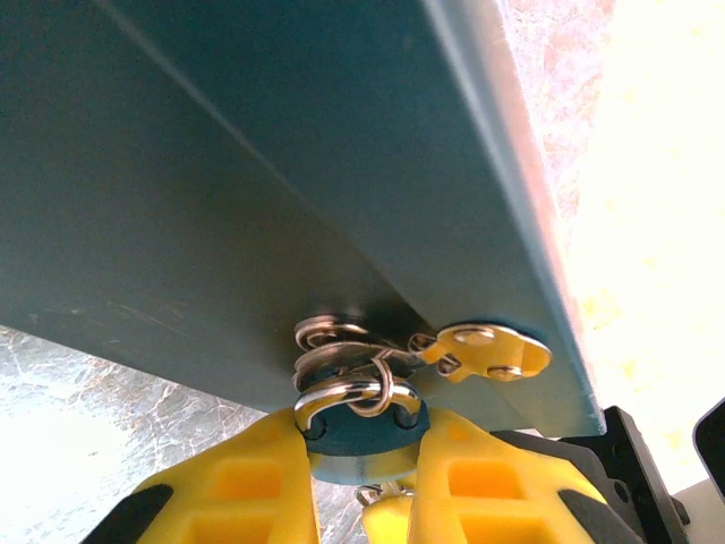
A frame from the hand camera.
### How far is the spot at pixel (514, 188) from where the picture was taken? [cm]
The spot at pixel (514, 188) has a depth from the camera of 4.6 cm.

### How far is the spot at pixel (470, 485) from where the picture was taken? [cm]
The spot at pixel (470, 485) has a depth from the camera of 6.8 cm.

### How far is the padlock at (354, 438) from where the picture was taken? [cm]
The padlock at (354, 438) has a depth from the camera of 8.0 cm.

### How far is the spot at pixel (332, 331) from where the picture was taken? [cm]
The spot at pixel (332, 331) has a depth from the camera of 7.6 cm.

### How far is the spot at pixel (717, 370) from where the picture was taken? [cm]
The spot at pixel (717, 370) has a depth from the camera of 52.8 cm.

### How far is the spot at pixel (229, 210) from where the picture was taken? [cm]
The spot at pixel (229, 210) has a depth from the camera of 5.5 cm.

